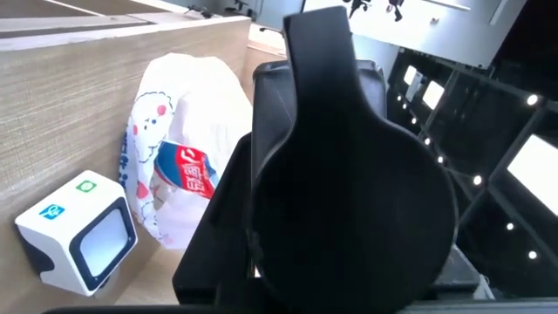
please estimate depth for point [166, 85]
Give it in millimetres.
Roughly 372 mm
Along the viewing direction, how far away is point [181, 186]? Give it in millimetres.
Roughly 459 mm
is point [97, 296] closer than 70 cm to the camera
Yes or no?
Yes
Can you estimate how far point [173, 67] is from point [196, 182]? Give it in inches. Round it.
Roughly 7 in
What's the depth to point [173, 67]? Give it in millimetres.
Roughly 377 mm
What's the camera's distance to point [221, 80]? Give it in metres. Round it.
Roughly 0.42 m
